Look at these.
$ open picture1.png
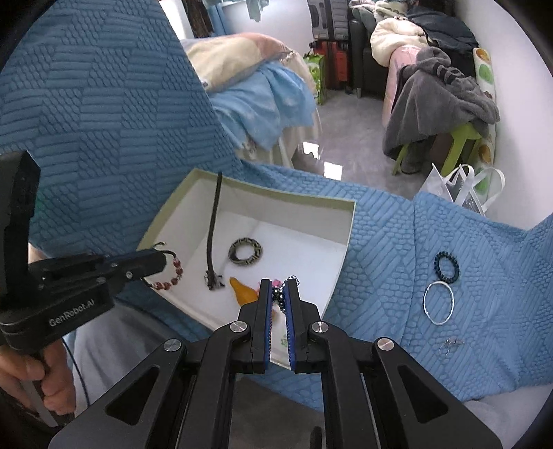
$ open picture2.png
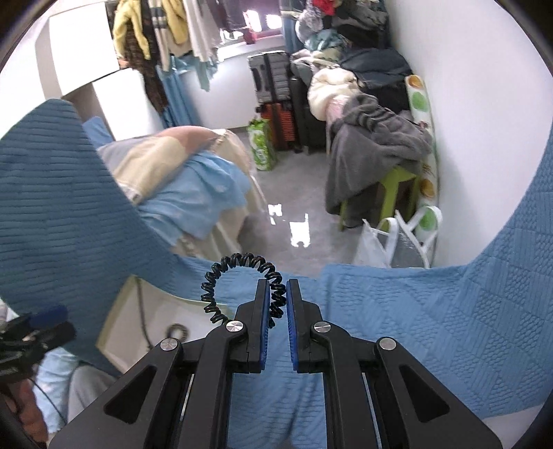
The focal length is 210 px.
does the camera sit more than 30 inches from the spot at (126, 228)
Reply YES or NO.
NO
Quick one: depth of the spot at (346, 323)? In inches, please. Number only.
13.0
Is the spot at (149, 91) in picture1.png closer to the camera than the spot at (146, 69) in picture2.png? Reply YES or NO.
YES
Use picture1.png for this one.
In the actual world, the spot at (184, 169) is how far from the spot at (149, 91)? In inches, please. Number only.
5.5
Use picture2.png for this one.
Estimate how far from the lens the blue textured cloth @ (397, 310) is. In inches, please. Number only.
12.8
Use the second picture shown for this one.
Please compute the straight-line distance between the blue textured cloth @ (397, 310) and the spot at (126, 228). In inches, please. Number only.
22.1
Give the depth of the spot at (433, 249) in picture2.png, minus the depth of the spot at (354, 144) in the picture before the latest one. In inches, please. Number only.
-12.6
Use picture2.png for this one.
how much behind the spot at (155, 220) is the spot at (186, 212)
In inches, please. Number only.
3.3
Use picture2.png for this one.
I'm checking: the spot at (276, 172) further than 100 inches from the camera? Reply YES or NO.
NO
